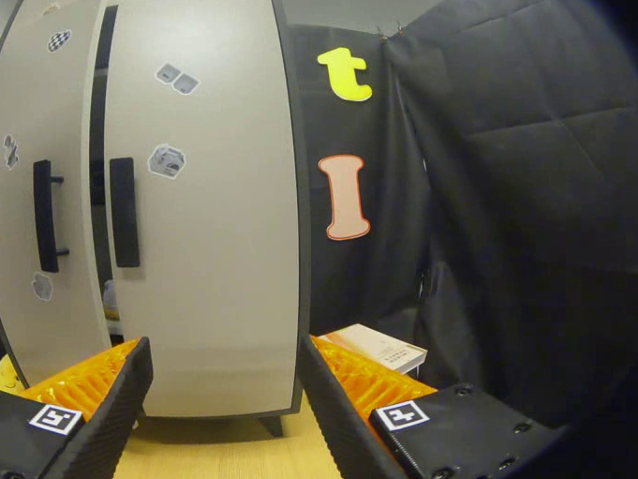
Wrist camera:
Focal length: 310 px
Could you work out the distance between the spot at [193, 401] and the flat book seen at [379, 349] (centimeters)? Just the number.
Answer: 46
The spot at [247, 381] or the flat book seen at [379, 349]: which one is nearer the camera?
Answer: spot at [247, 381]
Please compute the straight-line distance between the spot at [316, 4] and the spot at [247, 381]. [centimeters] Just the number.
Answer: 158
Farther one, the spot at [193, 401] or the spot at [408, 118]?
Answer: spot at [408, 118]
